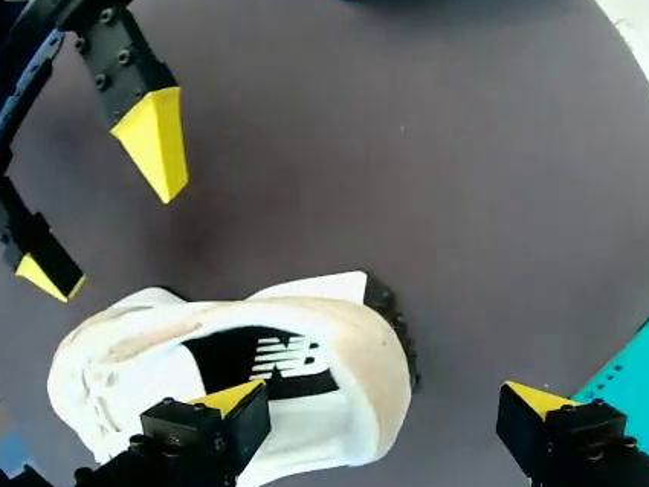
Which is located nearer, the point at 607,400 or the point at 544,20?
the point at 607,400

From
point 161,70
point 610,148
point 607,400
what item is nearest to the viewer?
point 161,70

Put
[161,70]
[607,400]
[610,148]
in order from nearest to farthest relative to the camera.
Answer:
1. [161,70]
2. [607,400]
3. [610,148]

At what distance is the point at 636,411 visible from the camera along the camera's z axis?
0.129 metres

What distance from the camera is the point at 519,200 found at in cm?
21.0

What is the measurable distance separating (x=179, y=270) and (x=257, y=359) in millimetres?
95

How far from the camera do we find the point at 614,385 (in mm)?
170

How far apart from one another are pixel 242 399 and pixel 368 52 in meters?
0.244

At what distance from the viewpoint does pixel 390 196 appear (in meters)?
0.216

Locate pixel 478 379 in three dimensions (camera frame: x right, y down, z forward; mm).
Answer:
(114, 103, 206)

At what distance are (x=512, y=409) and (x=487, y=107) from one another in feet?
0.727

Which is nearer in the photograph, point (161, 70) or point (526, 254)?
point (161, 70)

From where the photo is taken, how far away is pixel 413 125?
0.711 feet

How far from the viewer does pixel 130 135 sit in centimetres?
9.0

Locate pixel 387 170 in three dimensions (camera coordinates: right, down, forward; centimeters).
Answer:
(4.2, -5.1, 21.6)

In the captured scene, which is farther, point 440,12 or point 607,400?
point 440,12

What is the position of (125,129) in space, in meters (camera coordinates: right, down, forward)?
(-0.068, -0.039, 0.088)

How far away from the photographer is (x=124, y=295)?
225 millimetres

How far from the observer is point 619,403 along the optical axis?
150 mm

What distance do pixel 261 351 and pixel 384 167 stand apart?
0.474 ft

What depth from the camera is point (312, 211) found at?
0.218 meters

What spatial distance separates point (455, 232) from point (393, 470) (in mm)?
196

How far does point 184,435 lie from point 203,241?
17.1cm
